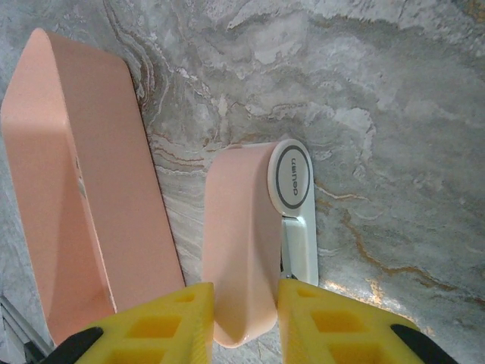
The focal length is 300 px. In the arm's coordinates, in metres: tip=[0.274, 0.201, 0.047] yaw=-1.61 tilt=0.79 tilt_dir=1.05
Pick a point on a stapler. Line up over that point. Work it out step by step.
Stapler: pixel (239, 228)
Spot straight below the gripper: (246, 294)
Offset right in the picture ≈ 0.001 m
Offset up in the picture ≈ 0.023 m
Picture right, in the arm's axes = (cos(yaw), sin(yaw)) = (cos(-1.61), sin(-1.61)) = (-0.039, -0.999)
Picture up, in the arm's axes = (-sin(yaw), cos(yaw)) = (0.999, -0.039)
Move = offset right * picture right + offset up * picture up = 0.001 * (-0.039, -0.999) + 0.023 * (0.999, -0.039) = (0.023, -0.002) m
New position = tip + move = (0.274, 0.201) + (0.023, -0.002) = (0.297, 0.199) m
Length of the move = sqrt(0.023^2 + (-0.002)^2) = 0.023 m
Lined up before moving (within 0.02 m)? 0.023 >= 0.02, so no
